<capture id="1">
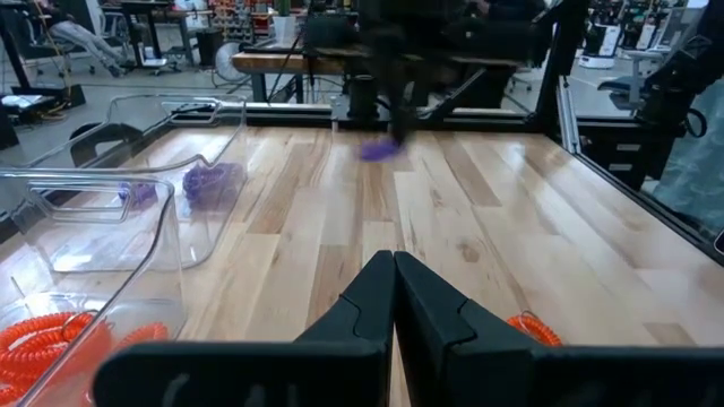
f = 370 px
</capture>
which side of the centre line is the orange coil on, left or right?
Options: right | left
right
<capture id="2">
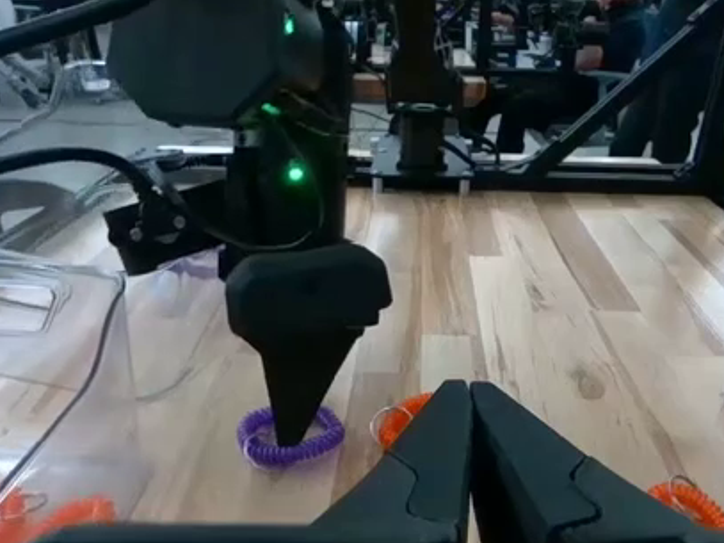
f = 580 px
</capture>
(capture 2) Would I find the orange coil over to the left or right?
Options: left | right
right
